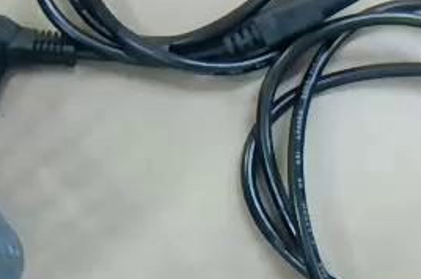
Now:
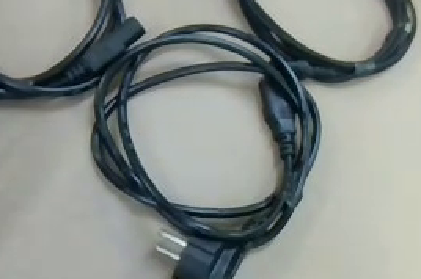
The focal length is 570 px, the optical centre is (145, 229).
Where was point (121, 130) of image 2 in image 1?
[291, 147]
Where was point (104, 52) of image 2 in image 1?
[289, 18]
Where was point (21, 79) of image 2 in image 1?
[153, 38]
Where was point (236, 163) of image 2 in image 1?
out of view
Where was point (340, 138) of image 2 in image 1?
out of view
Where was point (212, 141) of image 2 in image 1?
out of view
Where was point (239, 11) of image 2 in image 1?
out of view
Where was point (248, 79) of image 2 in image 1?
out of view
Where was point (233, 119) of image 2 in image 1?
out of view
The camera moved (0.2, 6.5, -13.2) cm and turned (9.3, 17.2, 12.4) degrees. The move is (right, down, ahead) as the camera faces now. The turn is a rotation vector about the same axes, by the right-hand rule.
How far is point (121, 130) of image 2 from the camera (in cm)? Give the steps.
Same point in image 1: (291, 147)
Lens distortion: too large to triangulate
Depth ≈ 37.0 cm
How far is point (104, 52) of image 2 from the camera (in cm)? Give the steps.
Same point in image 1: (289, 18)
Lens distortion: too large to triangulate
Depth ≈ 36.8 cm
